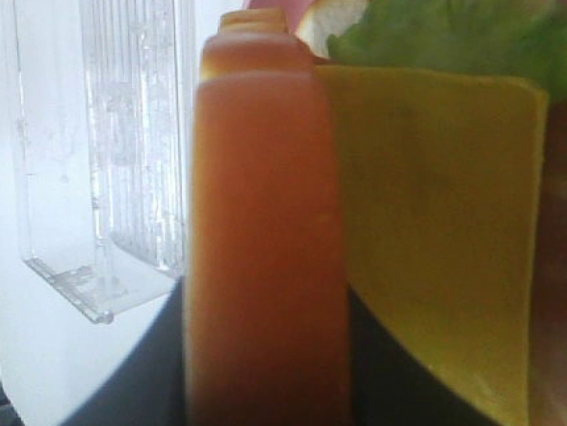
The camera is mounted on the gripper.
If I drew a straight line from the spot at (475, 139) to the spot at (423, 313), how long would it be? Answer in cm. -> 4.6 centimetres.
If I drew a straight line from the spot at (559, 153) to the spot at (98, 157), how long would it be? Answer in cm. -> 32.2 centimetres.
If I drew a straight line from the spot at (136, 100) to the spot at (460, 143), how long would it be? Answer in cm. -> 23.2 centimetres.
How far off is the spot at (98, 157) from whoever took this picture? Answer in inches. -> 16.0 inches.
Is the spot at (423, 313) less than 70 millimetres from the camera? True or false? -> False.
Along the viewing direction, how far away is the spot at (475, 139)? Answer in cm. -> 14.9 centimetres.
